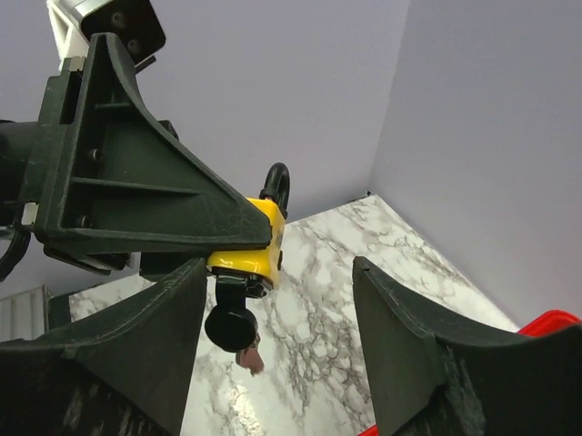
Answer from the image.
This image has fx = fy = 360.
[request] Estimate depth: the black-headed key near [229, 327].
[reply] Its depth is about 14.6cm.
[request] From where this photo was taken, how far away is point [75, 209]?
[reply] Depth: 13.7cm.
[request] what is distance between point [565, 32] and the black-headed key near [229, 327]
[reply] Just about 57.1cm.
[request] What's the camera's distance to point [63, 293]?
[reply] The depth is 68.1cm.
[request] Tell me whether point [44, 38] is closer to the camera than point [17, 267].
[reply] Yes.
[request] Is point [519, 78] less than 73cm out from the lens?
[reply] Yes.
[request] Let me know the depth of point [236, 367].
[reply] 56.8cm from the camera.
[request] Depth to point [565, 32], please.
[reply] I'd say 46.0cm.
